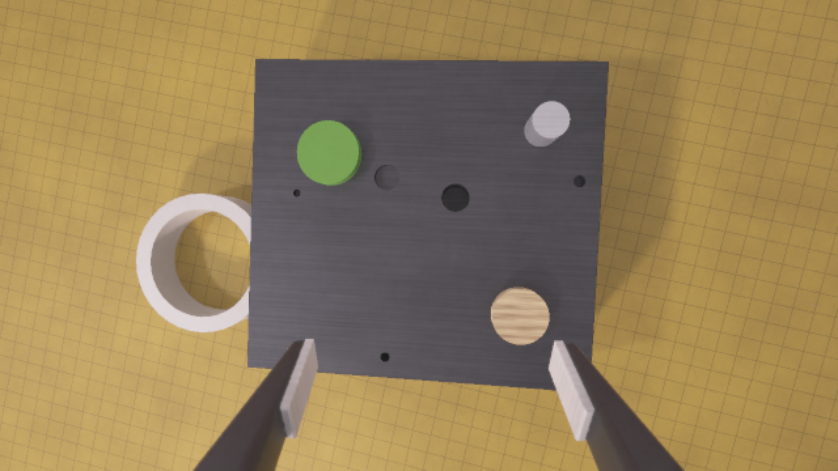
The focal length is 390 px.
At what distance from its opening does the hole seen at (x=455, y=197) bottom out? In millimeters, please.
Approximately 24mm.
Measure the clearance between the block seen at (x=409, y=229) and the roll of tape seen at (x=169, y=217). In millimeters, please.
Approximately 4mm.
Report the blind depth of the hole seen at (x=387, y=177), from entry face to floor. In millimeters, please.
Approximately 4mm.
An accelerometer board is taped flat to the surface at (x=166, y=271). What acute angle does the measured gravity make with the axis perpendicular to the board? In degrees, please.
Approximately 90 degrees.
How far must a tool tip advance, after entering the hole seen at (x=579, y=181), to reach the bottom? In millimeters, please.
Approximately 6mm.
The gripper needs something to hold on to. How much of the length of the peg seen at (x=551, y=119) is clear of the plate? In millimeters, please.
Approximately 22mm.
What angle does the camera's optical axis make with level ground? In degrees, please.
Approximately 85 degrees.
